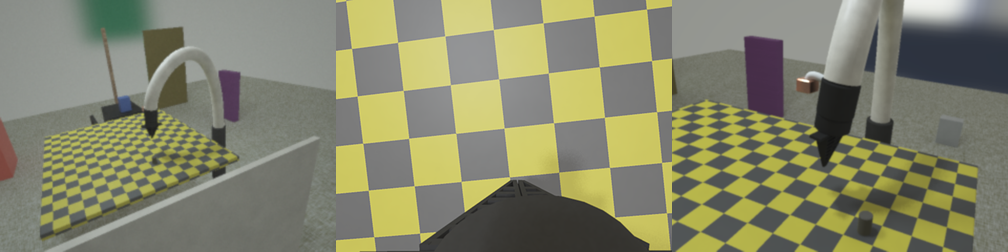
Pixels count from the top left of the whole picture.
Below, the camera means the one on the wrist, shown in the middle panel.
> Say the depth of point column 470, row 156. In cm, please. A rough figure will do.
Its depth is about 23 cm.
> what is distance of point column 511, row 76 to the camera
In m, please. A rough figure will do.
Estimated at 0.22 m.
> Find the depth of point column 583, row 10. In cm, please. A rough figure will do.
About 22 cm from the camera.
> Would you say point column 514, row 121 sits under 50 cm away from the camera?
yes
